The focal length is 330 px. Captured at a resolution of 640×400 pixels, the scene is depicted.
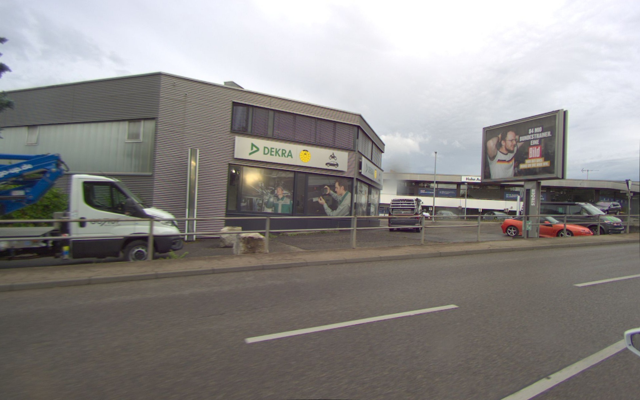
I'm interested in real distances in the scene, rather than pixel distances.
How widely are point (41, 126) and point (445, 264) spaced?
20.8m

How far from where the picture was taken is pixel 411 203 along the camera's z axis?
19.4m

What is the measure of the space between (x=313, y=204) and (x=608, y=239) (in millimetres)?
12718

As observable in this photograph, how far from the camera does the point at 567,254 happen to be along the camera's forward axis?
30.4ft

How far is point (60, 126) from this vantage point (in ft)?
55.2

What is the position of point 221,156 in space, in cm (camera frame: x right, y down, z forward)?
(-478, -207, 1551)

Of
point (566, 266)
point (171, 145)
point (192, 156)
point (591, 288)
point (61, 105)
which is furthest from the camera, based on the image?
point (61, 105)

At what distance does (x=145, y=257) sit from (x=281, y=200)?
33.4ft

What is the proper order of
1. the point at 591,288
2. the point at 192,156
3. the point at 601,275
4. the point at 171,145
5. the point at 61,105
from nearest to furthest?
the point at 591,288
the point at 601,275
the point at 192,156
the point at 171,145
the point at 61,105

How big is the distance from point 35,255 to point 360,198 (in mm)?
15944

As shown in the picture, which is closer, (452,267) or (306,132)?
(452,267)

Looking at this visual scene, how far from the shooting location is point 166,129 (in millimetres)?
14477

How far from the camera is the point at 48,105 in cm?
1690

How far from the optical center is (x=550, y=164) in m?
14.2

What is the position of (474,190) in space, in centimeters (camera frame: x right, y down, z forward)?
(2883, -216, 6240)

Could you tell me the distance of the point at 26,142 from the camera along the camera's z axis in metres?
17.6

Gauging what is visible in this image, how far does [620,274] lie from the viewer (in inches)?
272

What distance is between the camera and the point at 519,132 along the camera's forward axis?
1552 centimetres

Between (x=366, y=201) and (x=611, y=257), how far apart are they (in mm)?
14293

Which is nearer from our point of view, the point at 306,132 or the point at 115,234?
the point at 115,234

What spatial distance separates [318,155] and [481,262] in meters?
11.0

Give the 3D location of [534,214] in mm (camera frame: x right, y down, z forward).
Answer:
(9651, 536, 14932)

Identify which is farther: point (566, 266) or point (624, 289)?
point (566, 266)
